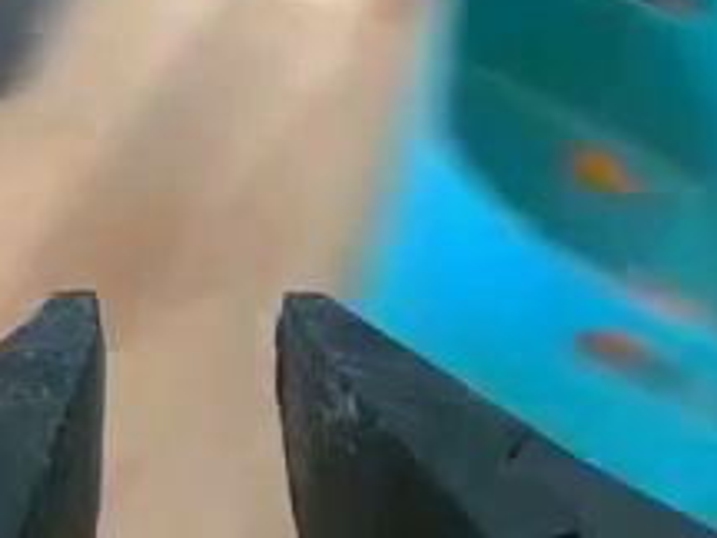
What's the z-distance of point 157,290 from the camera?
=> 0.294 metres.
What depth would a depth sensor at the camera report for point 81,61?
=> 0.342 metres.
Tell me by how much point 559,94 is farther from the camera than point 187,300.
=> 0.142 metres.
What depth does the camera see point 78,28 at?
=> 0.351 metres.
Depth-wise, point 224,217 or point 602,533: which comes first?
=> Point 602,533.
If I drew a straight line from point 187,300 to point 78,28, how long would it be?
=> 0.115 metres.
